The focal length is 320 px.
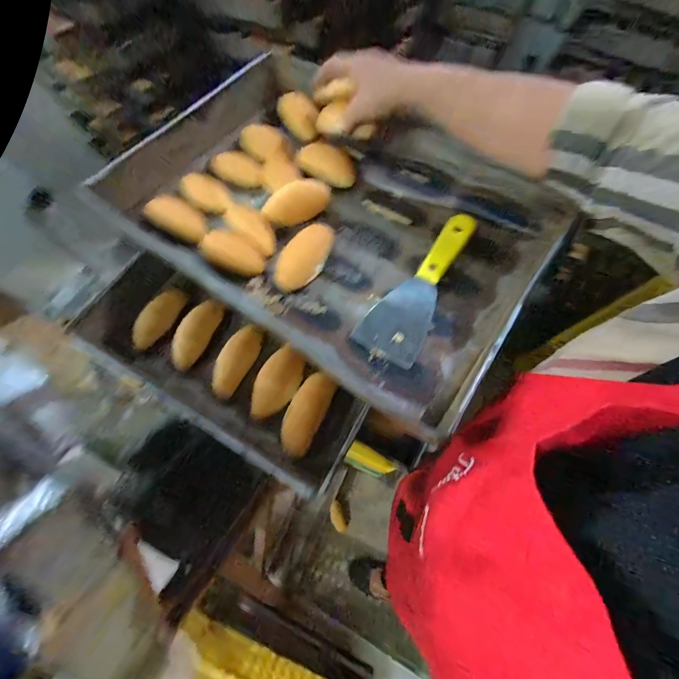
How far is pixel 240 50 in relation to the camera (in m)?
1.078

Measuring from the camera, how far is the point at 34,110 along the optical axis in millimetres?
1365

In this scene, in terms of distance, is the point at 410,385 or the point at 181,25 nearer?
the point at 410,385

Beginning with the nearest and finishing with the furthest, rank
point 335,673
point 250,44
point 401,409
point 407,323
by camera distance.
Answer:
1. point 401,409
2. point 407,323
3. point 335,673
4. point 250,44

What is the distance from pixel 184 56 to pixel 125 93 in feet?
1.119

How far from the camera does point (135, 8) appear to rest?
3.385 feet

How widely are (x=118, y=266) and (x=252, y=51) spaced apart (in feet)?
3.765

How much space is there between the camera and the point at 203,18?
3.365ft

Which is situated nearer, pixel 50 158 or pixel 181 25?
pixel 181 25

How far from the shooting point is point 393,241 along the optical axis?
1.320 feet

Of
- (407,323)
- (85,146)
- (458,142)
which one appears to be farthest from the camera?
(85,146)

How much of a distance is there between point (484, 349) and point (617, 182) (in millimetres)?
175

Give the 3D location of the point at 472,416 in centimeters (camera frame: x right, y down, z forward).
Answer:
(12.8, 7.4, 30.7)

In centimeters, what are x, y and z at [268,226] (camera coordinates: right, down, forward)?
(-9.0, -14.3, 40.4)

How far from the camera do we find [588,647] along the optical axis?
0.423ft

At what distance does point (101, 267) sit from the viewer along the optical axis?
1.539 m

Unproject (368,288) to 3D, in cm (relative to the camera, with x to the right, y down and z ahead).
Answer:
(3.4, -6.1, 37.9)

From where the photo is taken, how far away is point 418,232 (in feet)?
1.348

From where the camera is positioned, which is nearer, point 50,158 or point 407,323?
point 407,323

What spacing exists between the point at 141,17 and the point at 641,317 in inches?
63.05

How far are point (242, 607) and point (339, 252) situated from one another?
1099 mm

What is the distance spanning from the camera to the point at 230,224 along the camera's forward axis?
1.311ft

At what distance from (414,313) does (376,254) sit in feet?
0.316
